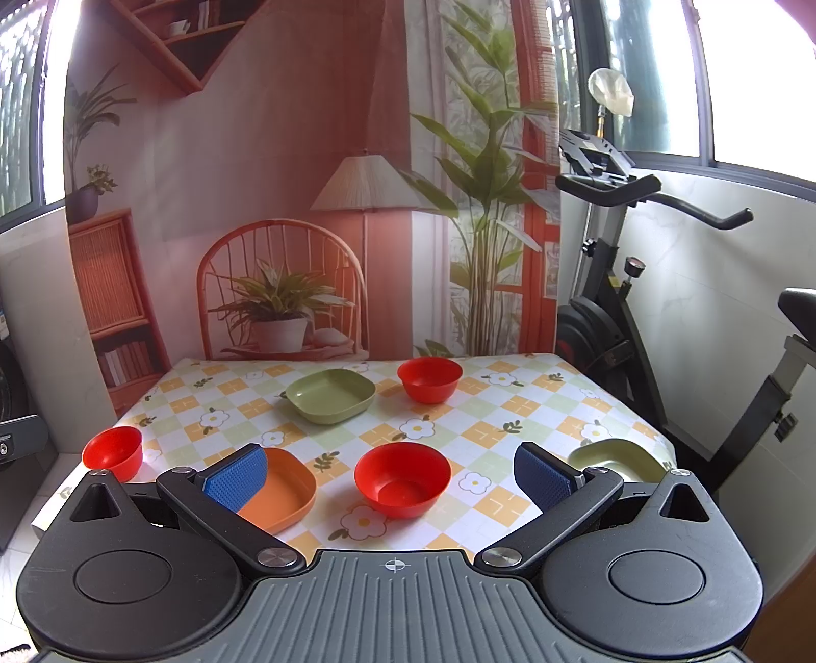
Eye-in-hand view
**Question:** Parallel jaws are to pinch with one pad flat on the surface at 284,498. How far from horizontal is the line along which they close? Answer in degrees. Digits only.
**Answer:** 87

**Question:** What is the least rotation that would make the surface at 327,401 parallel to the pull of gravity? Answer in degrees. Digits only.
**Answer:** 85

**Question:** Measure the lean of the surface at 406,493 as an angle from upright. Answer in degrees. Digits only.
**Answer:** 84

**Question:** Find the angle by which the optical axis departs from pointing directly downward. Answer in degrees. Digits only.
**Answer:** 68

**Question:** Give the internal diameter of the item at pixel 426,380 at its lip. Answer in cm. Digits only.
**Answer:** 11

